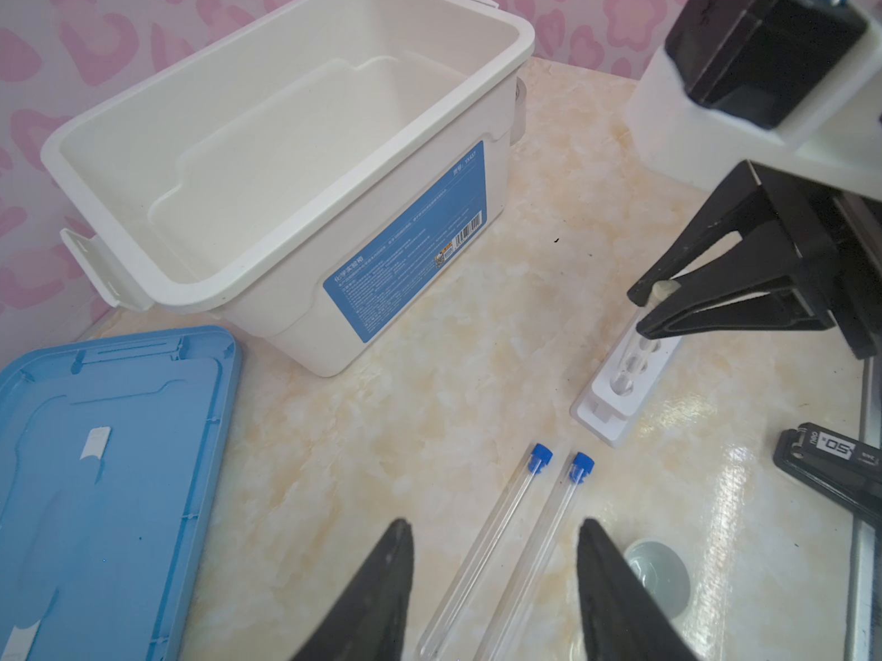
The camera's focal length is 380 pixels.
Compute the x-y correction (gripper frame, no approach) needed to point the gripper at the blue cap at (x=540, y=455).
Right by 0.043 m, down by 0.136 m.
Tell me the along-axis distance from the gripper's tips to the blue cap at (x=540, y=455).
0.165 m.
